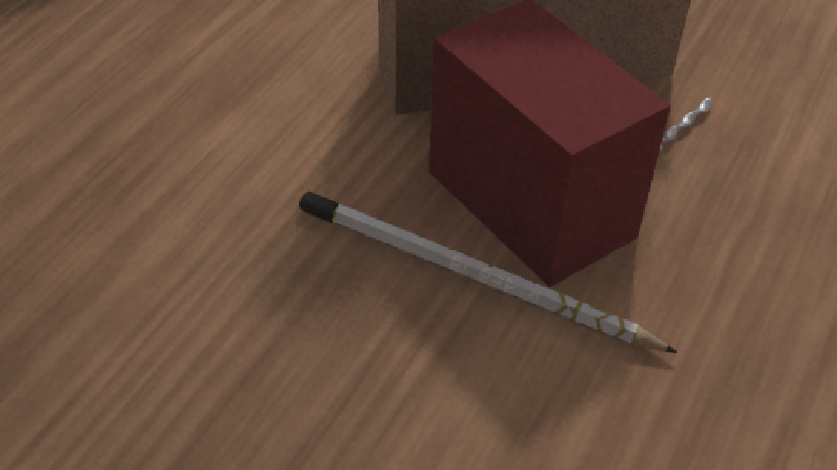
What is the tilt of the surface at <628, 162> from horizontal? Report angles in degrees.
90°
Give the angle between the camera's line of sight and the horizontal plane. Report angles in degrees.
46°
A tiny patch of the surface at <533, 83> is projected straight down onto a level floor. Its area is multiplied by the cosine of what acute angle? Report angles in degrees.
0°
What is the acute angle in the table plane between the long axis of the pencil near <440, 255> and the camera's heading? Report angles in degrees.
63°
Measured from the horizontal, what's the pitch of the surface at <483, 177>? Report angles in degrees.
90°
